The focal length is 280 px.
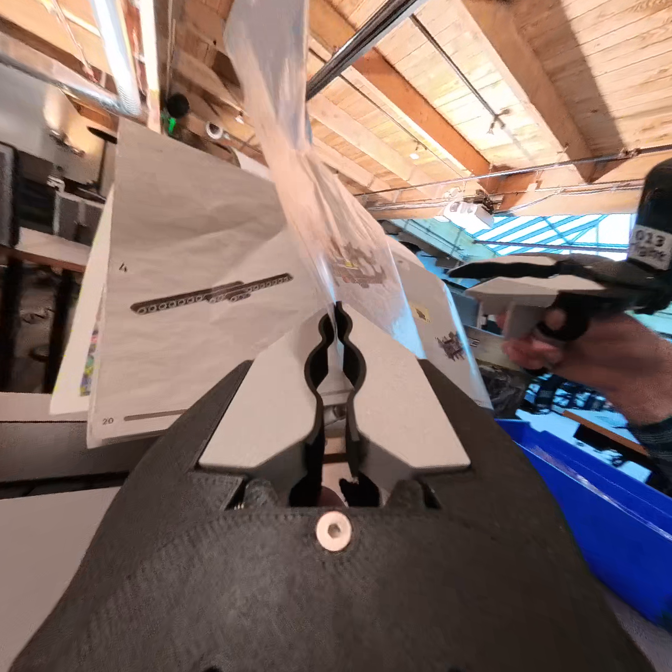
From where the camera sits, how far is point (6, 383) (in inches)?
55.69

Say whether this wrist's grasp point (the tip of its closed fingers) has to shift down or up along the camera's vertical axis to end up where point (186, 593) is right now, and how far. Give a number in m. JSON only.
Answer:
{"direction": "down", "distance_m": 0.054}

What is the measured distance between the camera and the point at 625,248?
15.683 feet

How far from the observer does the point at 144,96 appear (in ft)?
15.216

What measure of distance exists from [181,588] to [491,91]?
4.378 meters

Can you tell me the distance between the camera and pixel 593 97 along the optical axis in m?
2.723

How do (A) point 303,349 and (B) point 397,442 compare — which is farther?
(A) point 303,349

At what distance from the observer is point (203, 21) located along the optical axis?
3.181m

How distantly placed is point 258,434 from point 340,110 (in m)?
5.327

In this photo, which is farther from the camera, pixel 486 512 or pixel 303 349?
pixel 303 349

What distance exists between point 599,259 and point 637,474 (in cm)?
174.0

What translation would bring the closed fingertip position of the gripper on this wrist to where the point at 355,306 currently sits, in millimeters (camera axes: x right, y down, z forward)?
(15, -8, 68)

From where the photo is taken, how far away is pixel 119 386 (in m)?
0.125

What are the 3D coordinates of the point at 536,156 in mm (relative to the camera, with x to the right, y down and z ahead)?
(2746, -2449, 3858)

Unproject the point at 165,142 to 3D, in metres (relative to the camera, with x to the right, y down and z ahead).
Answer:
(-0.109, -0.123, 0.179)

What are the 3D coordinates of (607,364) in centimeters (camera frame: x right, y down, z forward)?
(26.1, 2.7, 27.2)

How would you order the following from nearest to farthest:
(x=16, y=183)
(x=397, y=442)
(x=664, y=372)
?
(x=397, y=442) < (x=664, y=372) < (x=16, y=183)

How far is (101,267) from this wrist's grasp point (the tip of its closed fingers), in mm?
141

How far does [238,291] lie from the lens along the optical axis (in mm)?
186

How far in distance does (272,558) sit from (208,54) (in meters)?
5.903

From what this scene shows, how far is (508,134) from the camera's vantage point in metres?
3.605

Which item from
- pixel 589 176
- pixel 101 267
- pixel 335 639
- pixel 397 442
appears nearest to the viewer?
pixel 335 639

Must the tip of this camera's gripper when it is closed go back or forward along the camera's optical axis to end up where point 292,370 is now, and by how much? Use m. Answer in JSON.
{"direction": "back", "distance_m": 0.061}

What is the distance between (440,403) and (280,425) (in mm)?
44

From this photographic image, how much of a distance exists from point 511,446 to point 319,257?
103 millimetres

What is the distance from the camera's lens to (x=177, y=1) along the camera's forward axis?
9.853ft

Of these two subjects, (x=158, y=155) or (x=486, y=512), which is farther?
(x=158, y=155)
